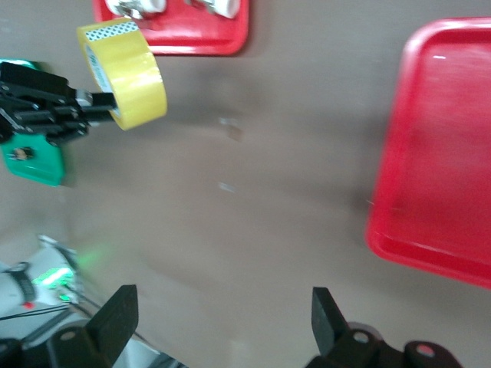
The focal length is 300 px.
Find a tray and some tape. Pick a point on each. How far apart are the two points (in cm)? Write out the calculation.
Tray: at (430, 220), depth ≈ 43.7 cm
Tape: at (121, 63), depth ≈ 36.1 cm
Gap in the image plane ≈ 47.1 cm
Depth gap = 43.7 − 36.1 = 7.6 cm
Total distance = √(gap in the image plane² + depth gap²) = √(47.1² + 7.6²) = 47.7 cm
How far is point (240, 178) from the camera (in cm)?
57.2
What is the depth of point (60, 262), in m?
0.981
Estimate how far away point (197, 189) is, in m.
0.632
